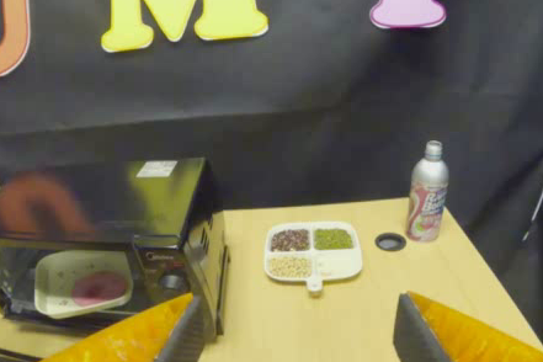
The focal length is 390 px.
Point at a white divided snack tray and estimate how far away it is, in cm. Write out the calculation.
Location: (337, 260)
Edges: (265, 252), (360, 252)
Apparent size = 360 - 265 = 95 px
Real size ≈ 15.7 cm
Depth = focal length · real size / apparent size = 390 · 15.7 / 95 = 64.5 cm
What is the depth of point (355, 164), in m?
0.859
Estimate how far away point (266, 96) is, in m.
0.794
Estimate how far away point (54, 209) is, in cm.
44.0
